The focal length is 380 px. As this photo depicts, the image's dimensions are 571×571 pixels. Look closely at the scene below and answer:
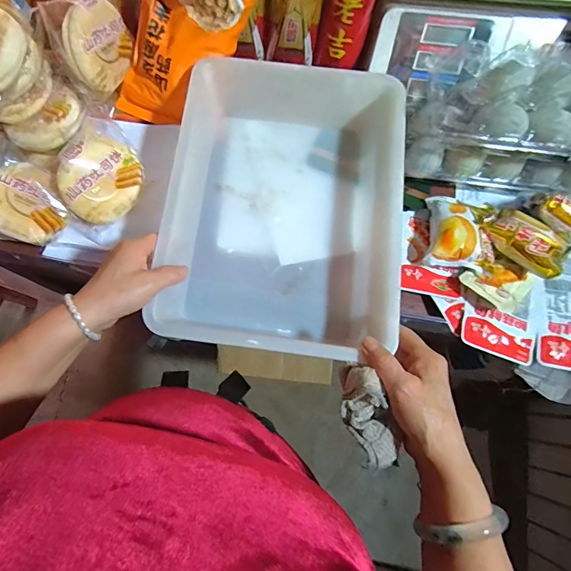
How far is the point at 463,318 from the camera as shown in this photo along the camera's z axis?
0.464 meters

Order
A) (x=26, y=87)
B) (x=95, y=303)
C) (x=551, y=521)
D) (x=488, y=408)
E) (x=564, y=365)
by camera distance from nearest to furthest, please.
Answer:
1. (x=95, y=303)
2. (x=26, y=87)
3. (x=564, y=365)
4. (x=551, y=521)
5. (x=488, y=408)

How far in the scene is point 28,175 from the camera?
409mm

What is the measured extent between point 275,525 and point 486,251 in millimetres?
388

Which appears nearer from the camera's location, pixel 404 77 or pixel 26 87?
pixel 26 87

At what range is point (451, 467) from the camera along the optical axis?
0.321 m

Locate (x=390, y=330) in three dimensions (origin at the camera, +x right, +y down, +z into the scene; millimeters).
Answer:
(97, 43, 381)

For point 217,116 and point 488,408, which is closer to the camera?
point 217,116

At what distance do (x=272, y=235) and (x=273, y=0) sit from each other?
28.5 centimetres

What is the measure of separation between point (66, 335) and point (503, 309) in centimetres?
45.6

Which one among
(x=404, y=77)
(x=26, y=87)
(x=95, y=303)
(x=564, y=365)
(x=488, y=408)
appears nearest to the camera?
(x=95, y=303)

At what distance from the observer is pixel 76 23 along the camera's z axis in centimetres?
38.3

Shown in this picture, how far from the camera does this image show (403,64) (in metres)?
0.519

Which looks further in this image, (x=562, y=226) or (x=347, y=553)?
(x=562, y=226)

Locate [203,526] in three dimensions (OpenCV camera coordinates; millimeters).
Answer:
(-43, 123, 189)

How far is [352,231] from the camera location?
1.592 ft

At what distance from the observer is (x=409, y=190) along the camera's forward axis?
516mm

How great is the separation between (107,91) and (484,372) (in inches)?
43.55

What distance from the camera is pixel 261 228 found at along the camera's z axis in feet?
1.530

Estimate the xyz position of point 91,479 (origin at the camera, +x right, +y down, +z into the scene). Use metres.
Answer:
(-0.103, 0.102, 0.187)

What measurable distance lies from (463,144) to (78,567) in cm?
50.5

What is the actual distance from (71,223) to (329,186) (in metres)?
0.328

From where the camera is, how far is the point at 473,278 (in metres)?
0.475
